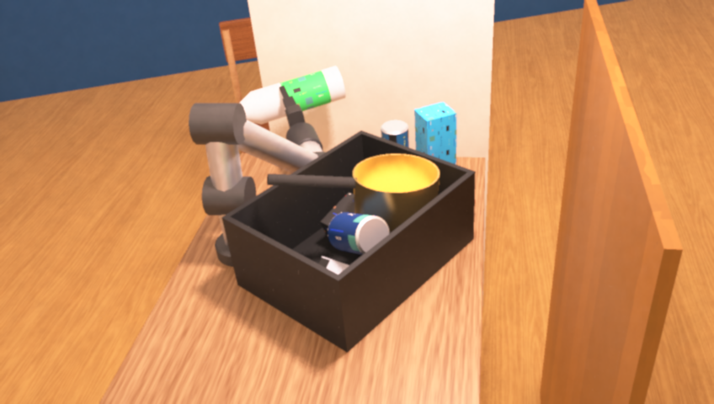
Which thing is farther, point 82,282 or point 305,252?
point 82,282

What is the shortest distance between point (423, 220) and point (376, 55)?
0.776 metres

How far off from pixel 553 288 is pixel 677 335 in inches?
29.34

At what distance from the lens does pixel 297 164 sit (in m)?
1.483

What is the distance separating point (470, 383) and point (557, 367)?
0.688 meters

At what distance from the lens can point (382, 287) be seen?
1.234 metres

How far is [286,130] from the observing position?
2089 millimetres

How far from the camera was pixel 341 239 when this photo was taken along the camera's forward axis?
4.202 ft

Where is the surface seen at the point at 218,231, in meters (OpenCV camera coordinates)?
(-0.311, 0.065, 1.546)

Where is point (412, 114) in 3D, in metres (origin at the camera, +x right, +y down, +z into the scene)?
(0.160, -0.252, 1.990)

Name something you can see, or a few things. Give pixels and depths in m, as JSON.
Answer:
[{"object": "pot", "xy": [381, 178], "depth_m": 1.439}]

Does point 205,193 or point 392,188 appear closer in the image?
point 205,193

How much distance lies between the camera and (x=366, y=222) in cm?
124.1

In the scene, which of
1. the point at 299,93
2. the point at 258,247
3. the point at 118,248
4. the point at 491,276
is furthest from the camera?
the point at 118,248

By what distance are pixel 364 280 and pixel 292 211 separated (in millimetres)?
309

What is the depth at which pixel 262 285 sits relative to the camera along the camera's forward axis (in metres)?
1.316

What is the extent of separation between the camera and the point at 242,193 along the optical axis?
1.347 meters

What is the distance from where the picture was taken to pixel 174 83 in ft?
14.355
